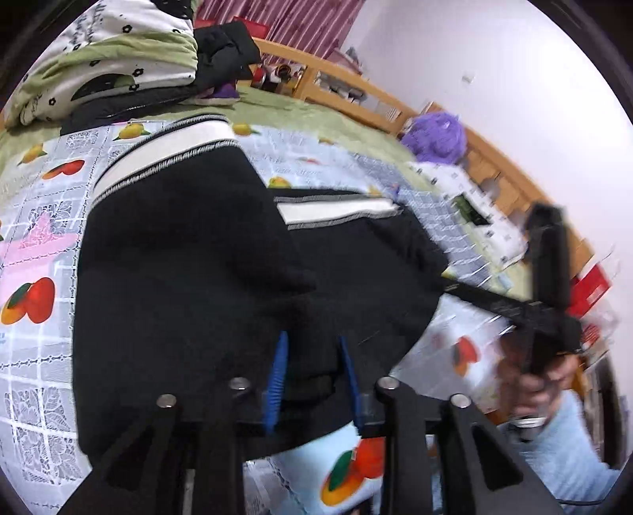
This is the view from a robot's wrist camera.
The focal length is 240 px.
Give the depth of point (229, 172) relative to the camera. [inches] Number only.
6.4

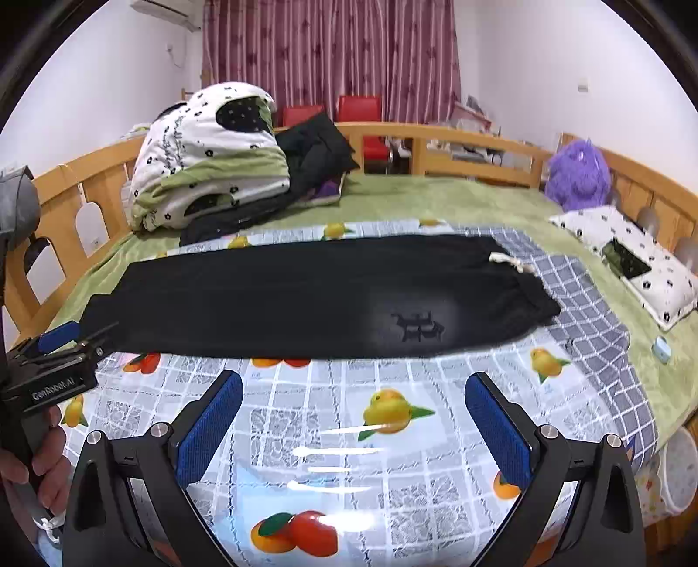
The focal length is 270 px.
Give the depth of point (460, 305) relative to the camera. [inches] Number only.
15.6

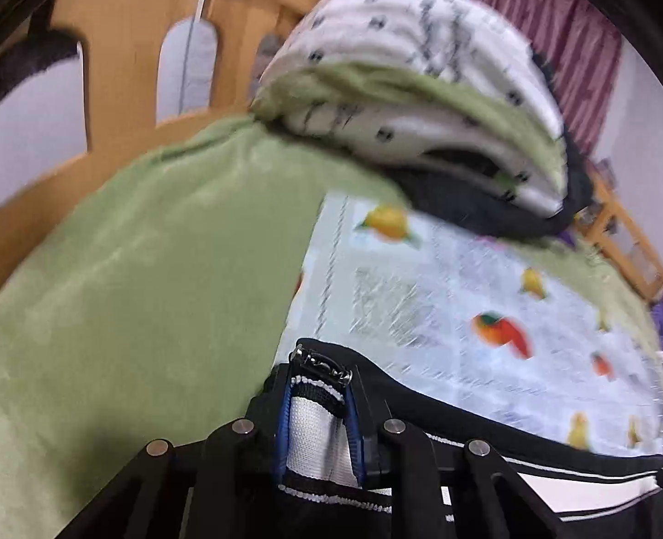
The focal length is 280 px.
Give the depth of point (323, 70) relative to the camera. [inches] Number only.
14.9

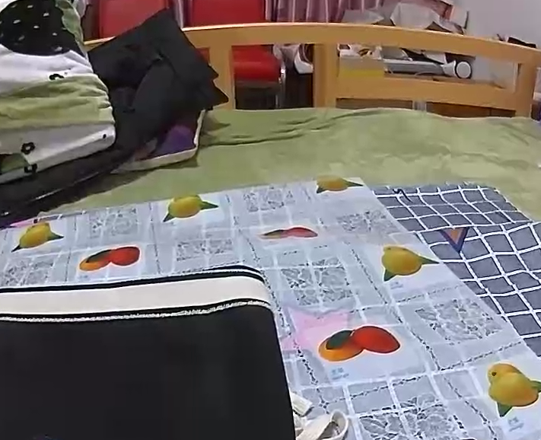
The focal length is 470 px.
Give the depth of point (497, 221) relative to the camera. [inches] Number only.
28.0

